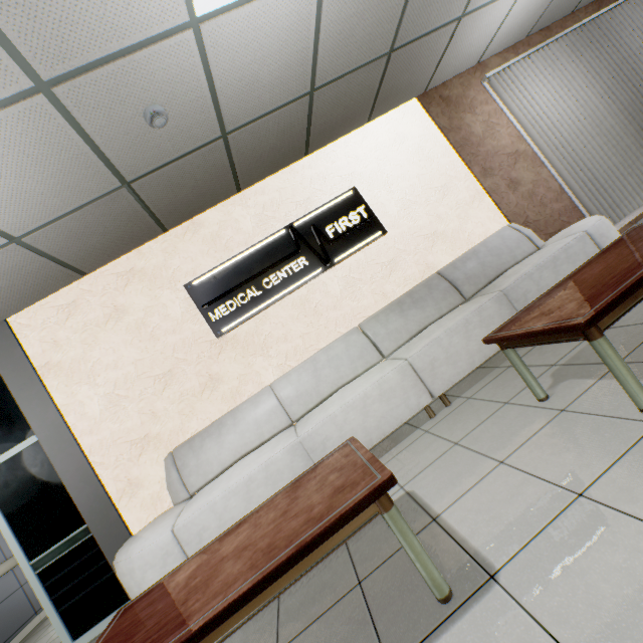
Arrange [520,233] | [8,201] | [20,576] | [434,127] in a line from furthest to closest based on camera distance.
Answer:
[20,576], [434,127], [520,233], [8,201]

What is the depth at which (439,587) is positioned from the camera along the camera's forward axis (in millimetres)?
1263

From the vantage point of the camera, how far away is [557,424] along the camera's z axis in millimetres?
1825

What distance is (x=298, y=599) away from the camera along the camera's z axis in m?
1.82

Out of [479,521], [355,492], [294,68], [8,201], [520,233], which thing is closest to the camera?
[355,492]

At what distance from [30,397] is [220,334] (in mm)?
2049

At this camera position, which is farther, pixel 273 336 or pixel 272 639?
pixel 273 336

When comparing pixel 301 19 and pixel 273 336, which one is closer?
pixel 301 19

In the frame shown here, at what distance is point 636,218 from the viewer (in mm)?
4598

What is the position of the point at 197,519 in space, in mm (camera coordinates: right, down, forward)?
(-998, 1596, 2586)

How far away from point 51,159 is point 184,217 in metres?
1.53

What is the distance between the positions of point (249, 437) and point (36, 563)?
2.48m

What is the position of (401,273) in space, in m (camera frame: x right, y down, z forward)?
(1.02, -0.61, 4.09)

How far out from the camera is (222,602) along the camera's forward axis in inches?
46.1

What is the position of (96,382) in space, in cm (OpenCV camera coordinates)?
(-246, 67, 352)

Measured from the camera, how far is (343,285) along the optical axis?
398 centimetres

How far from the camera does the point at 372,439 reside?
2838 millimetres

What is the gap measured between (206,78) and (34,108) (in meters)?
1.15

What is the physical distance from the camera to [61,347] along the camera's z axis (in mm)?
3537

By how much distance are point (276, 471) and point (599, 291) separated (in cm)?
253

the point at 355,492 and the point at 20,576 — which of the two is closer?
the point at 355,492

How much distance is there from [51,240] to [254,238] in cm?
195

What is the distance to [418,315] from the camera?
12.2 feet
